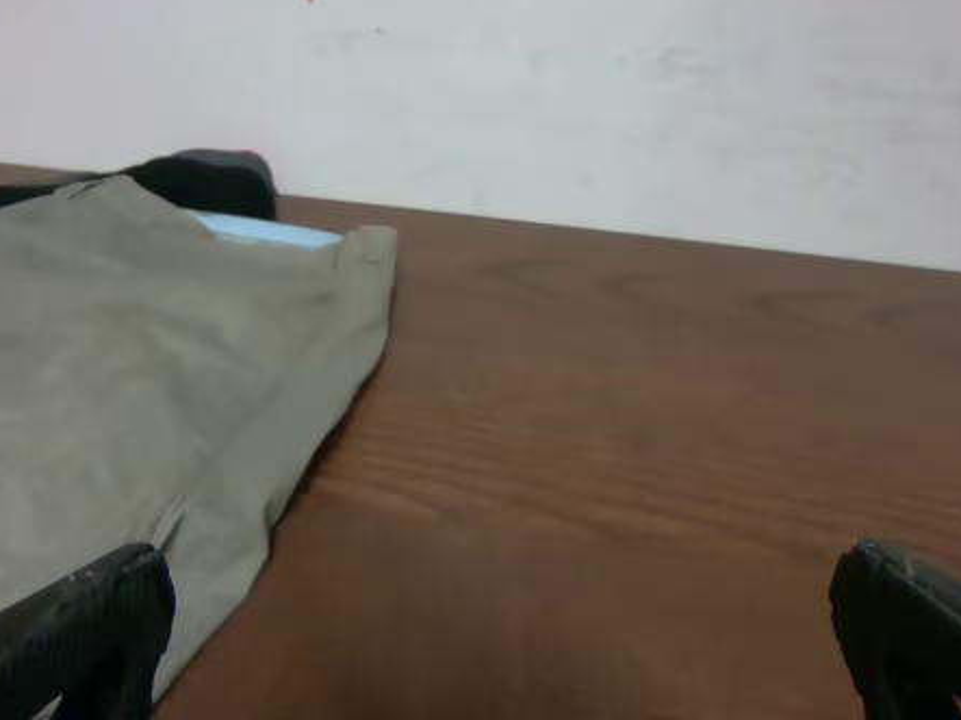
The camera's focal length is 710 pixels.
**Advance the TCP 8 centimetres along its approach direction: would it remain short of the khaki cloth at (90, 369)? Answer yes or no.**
yes

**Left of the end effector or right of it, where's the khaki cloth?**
left

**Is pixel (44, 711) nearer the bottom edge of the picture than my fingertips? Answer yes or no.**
yes

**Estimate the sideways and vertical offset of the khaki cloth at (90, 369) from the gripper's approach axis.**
18.8 centimetres to the left / 8.2 centimetres down

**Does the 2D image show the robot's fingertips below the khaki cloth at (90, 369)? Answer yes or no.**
yes

